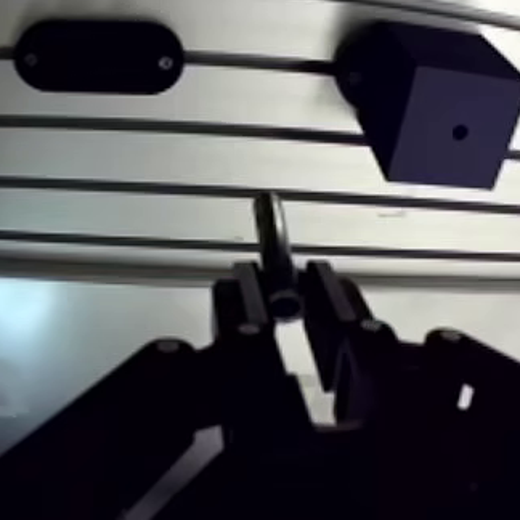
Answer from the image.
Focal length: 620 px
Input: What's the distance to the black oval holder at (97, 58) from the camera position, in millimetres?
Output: 350 mm
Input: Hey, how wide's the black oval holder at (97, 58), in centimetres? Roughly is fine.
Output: 4 cm
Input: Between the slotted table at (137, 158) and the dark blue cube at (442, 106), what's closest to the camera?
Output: the dark blue cube
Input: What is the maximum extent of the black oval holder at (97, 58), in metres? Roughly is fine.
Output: 0.10 m
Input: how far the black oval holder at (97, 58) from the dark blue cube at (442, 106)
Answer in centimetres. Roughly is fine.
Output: 20 cm
